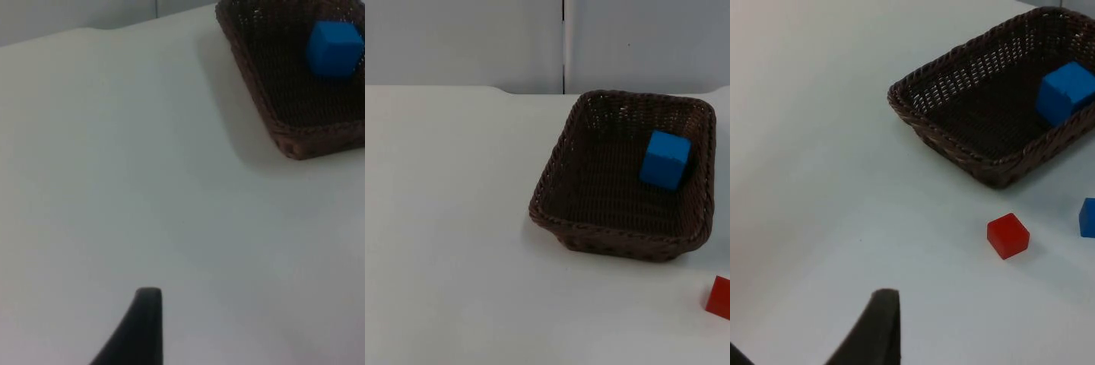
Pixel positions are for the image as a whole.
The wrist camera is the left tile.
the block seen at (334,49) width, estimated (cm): 7
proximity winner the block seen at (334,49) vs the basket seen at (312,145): basket
